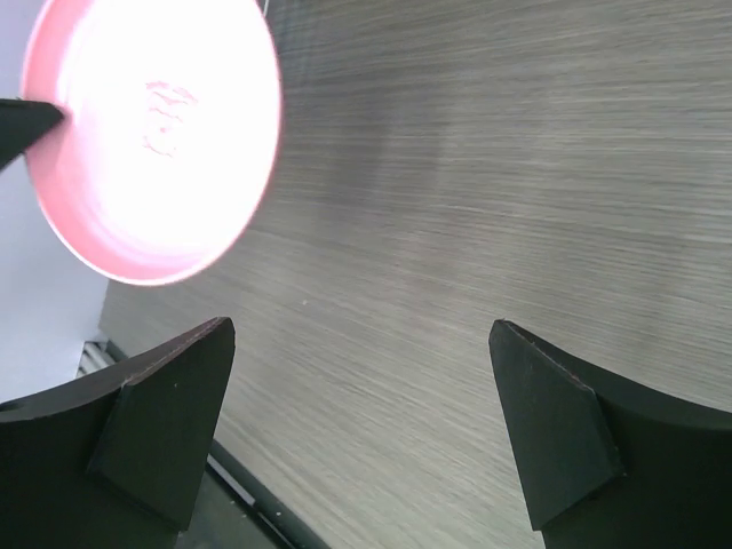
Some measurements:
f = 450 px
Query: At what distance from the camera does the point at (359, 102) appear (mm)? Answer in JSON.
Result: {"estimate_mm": 398}
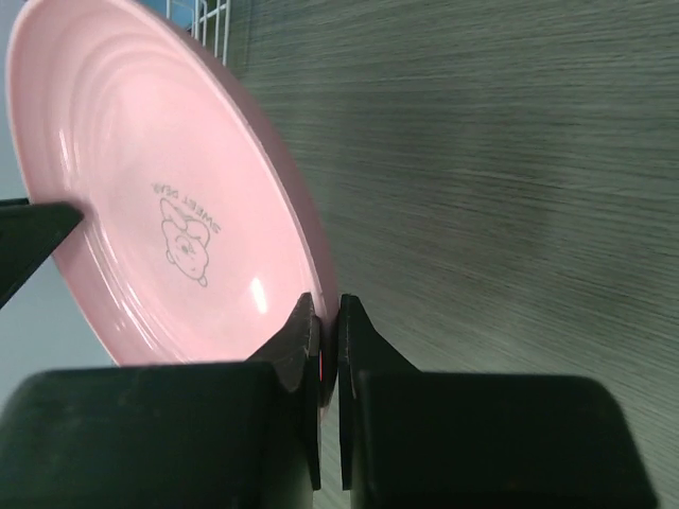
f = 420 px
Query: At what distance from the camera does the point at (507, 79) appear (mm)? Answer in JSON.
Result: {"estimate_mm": 208}
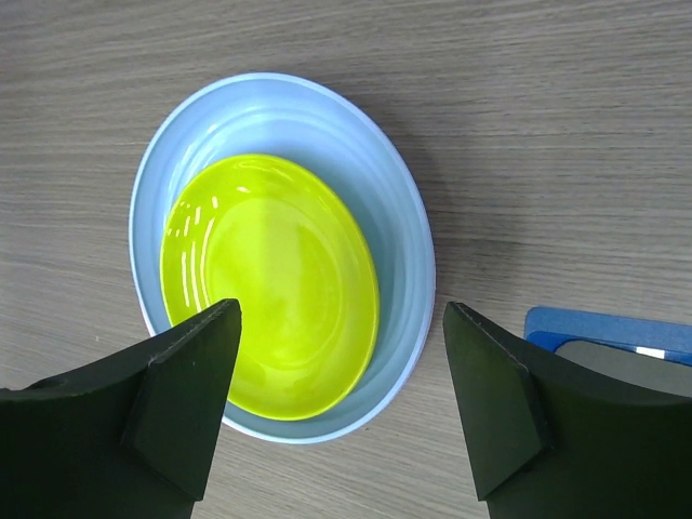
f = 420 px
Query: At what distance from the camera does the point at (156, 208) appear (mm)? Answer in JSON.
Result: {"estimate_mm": 263}
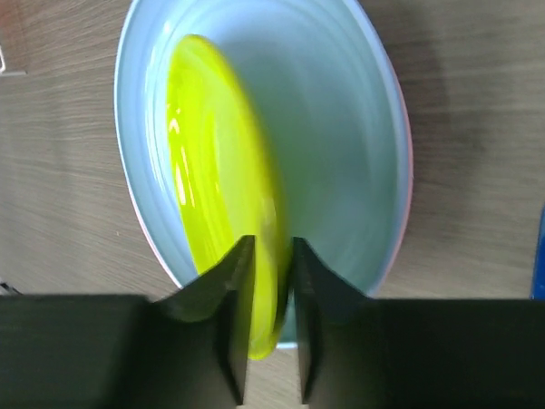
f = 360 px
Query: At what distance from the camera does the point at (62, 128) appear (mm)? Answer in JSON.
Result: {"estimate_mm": 361}
